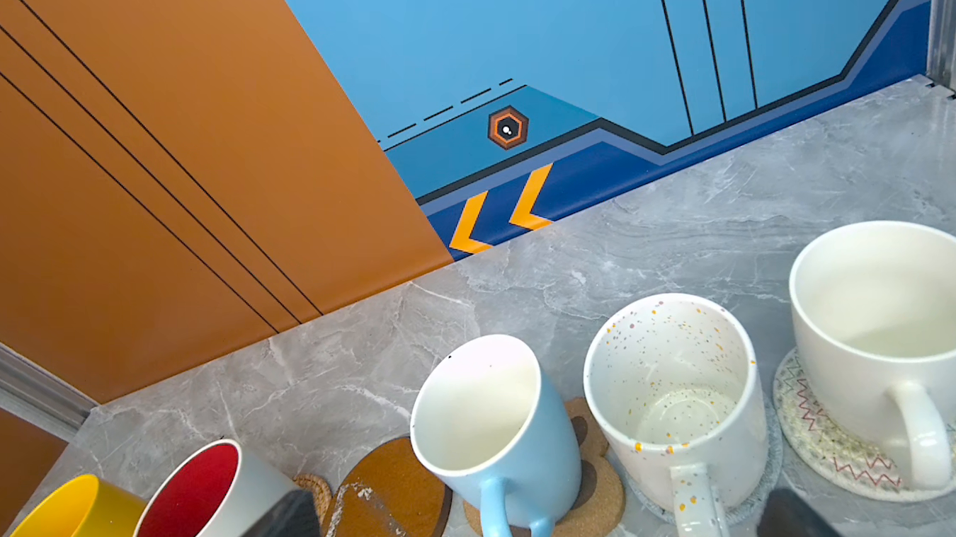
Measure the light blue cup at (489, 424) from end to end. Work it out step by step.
Physical span ≈ 11.6 cm
Endpoints: (443, 360), (558, 519)
Apparent span = √((558 − 443)² + (519 − 360)²) = 196 px
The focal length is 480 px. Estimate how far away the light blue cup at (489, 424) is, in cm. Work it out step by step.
Distance from the camera = focal length × physical span / apparent span = 480 × 11.6 / 196 = 28.4 cm
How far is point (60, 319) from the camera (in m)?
0.62
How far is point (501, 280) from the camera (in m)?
0.52
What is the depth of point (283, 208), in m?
0.55
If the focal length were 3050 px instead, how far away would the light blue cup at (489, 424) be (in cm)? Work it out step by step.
Distance from the camera = focal length × physical span / apparent span = 3050 × 11.6 / 196 = 180.5 cm
